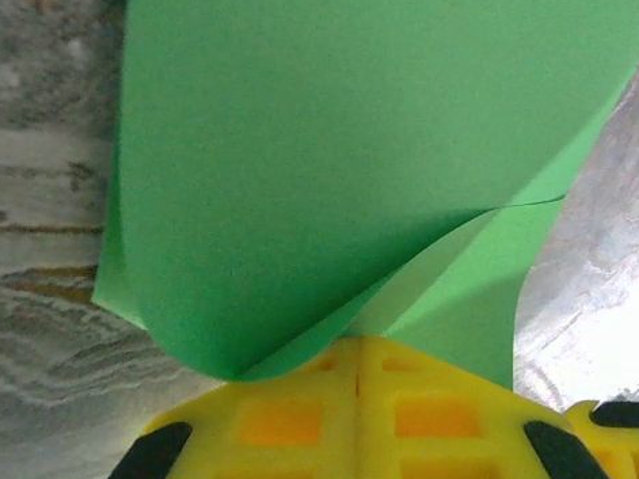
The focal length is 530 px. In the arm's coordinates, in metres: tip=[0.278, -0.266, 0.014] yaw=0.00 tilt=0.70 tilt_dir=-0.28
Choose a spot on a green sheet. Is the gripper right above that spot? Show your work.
Green sheet: pixel (388, 37)
Going straight down, the gripper lands at: (347, 361)
Gap right in the picture ≈ 0.006 m
Gap up in the picture ≈ 0.058 m
Picture right, in the arm's axes = (cos(yaw), sin(yaw)) = (cos(0.00), sin(0.00)) = (1.000, 0.000)
Picture up, in the arm's axes = (-sin(yaw), cos(yaw)) = (0.000, 1.000)
Move = gap right * picture right + gap up * picture up = 0.006 * (1.000, 0.000) + 0.058 * (0.000, 1.000) = (0.006, 0.058) m
Target = tip + move = (0.278, -0.266) + (0.006, 0.058) = (0.284, -0.208) m
Distance to move = sqrt(0.006^2 + 0.058^2) = 0.058 m
Lined up (within 0.02 m)? 0.058 >= 0.02, so no
